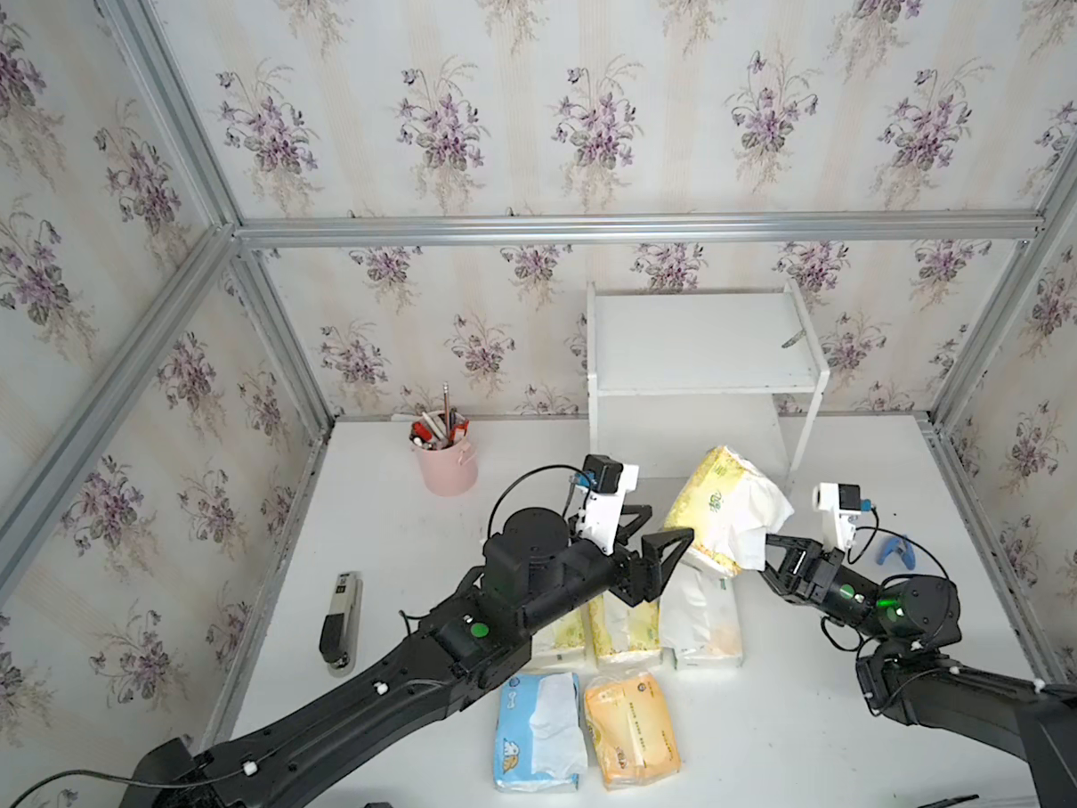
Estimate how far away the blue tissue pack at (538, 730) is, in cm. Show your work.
Edges: (493, 730), (584, 730)
Real size ≈ 11.4 cm
Apparent size = 584 - 493 = 91 px
Focal length ≈ 650 px
Depth = focal length · real size / apparent size = 650 · 11.4 / 91 = 81.4 cm
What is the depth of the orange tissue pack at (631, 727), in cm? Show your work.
Edges: (617, 671), (645, 783)
Real size ≈ 14.1 cm
Apparent size = √((645 - 617)² + (783 - 671)²) = 115 px
Depth = focal length · real size / apparent size = 650 · 14.1 / 115 = 79.7 cm
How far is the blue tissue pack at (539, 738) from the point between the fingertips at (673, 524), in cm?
32.2
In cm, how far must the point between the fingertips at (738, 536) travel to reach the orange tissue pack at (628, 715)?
29.1
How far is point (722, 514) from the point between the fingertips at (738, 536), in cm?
5.0
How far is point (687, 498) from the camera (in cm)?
70.3
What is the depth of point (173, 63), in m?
0.794
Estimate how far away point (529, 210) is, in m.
0.970
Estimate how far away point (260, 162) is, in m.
0.895
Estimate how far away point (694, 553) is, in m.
0.702
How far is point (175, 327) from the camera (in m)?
0.796
